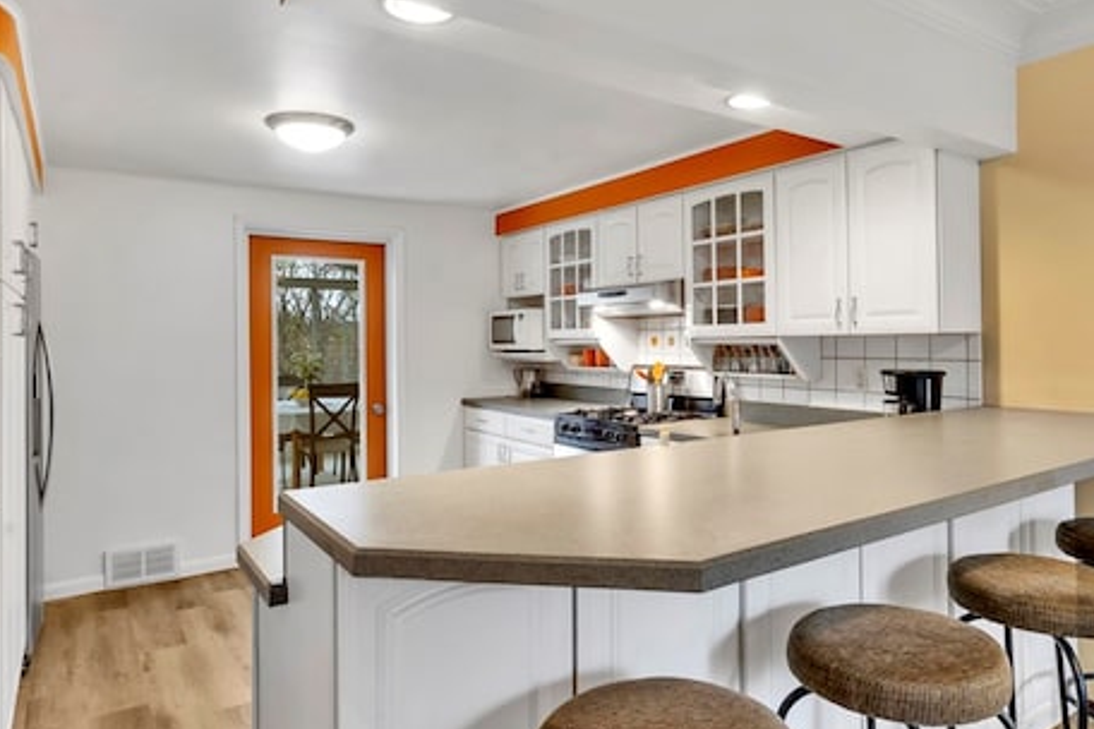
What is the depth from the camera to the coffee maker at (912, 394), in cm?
292.4
